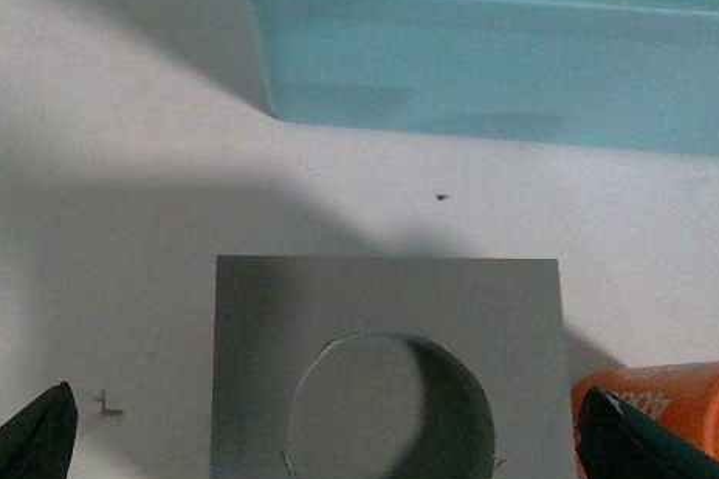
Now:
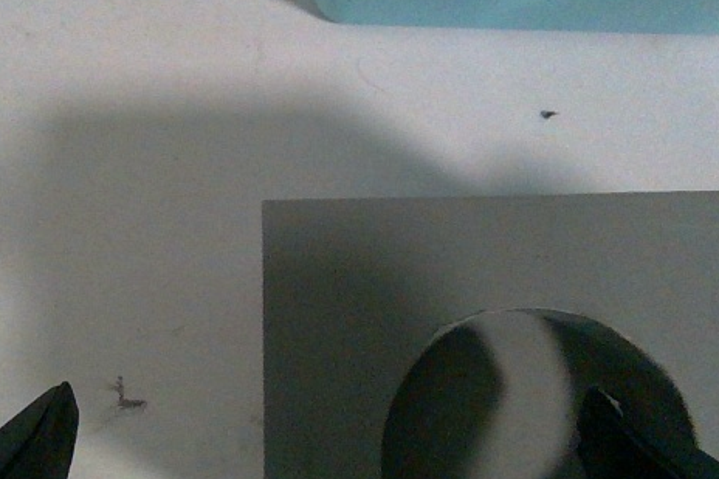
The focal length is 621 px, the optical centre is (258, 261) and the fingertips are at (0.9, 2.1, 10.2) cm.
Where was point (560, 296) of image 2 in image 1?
[412, 325]
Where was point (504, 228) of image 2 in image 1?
[379, 279]
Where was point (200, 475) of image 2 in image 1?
[164, 470]
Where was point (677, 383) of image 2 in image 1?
[483, 385]
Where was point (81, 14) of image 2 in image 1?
[86, 104]
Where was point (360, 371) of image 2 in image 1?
[277, 372]
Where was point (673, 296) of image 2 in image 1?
[483, 327]
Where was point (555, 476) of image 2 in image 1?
[410, 449]
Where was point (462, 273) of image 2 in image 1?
[350, 308]
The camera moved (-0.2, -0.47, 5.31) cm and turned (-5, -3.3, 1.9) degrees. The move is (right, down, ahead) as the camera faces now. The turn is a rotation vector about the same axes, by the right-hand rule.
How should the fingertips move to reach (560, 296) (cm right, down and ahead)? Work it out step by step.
Match in image 1: (412, 325)
Lens distortion: small
Without the rotation = (412, 325) rotated by (5, 3.3, -1.9) degrees = (451, 265)
Shift in x = 451 - 560 = -109 px
Pixels from centre = 451 - 258 = 193 px
Depth = (focal length * move right - pixels from centre * move ahead) / shift = (621 * (-0.2) - 193 * 5.31) / (-109) = (-124.2 - 1024.83) / (-109) = -1149.03 / (-109) = 10.5 cm
Right of the camera = (x - centre x) * depth / focal length = (560 - 258) * 10.5 / 621 = 5.1 cm
Down from the camera = (y - centre y) * depth / focal length = (296 - 261) * 10.5 / 621 = 0.6 cm
From the fingertips = (right, down, depth) - fingertips = (5.1, 0.6, 10.5) - (0.9, 2.1, 10.2) = (4.2, -1.5, 0.3) cm
Between the fingers? maybe
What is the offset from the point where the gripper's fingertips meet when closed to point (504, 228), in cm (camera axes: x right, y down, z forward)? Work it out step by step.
Match in image 1: (379, 279)
Lens distortion: small
Without the rotation = (379, 279) rotated by (5, 3.3, -1.9) degrees = (416, 220)
Shift in x = 416 - 504 = -88 px
Pixels from centre = 416 - 258 = 158 px
Depth = (focal length * move right - pixels from centre * move ahead) / shift = (621 * (-0.2) - 158 * 5.31) / (-88) = (-124.2 - 838.98) / (-88) = -963.18 / (-88) = 10.9 cm
Right of the camera = (x - centre x) * depth / focal length = (504 - 258) * 10.9 / 621 = 4.3 cm
Down from the camera = (y - centre y) * depth / focal length = (228 - 261) * 10.9 / 621 = -0.6 cm
From the fingertips = (right, down, depth) - fingertips = (4.3, -0.6, 10.9) - (0.9, 2.1, 10.2) = (3.4, -2.7, 0.7) cm
Between the fingers? no
